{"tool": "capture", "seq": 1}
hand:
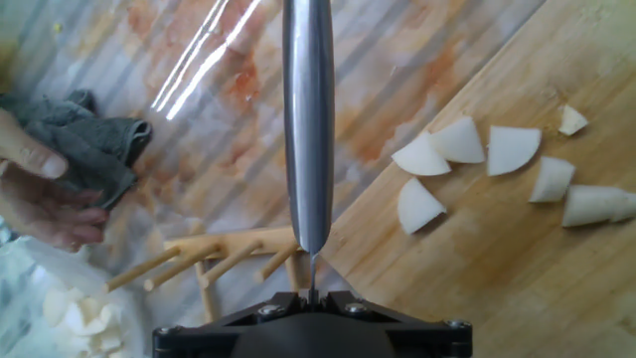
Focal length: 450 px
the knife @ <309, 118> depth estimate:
0.143 m
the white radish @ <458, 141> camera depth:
0.325 m
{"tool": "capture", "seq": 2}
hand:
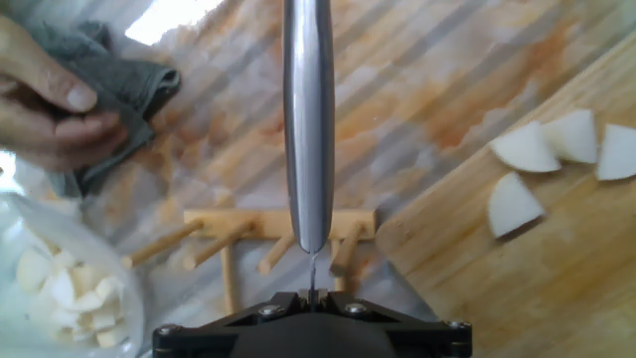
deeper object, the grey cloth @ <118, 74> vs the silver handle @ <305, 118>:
the grey cloth
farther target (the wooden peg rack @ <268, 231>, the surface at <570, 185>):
the wooden peg rack @ <268, 231>
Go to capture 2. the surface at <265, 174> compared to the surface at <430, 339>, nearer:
the surface at <430, 339>
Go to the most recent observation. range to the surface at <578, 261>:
0.305 m
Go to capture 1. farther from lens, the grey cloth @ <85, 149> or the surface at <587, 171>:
the grey cloth @ <85, 149>
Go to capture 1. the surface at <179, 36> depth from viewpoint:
0.418 m
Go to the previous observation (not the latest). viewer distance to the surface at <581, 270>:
0.326 m
